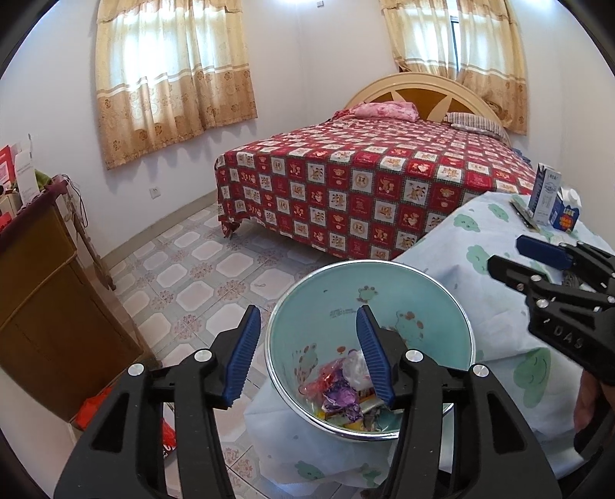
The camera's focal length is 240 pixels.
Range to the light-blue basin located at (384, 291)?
12.7 inches
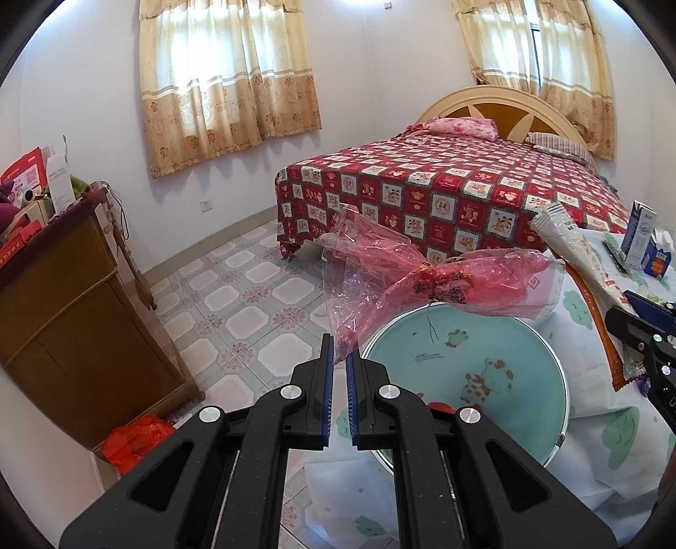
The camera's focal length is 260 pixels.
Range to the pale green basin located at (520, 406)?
9.3 inches
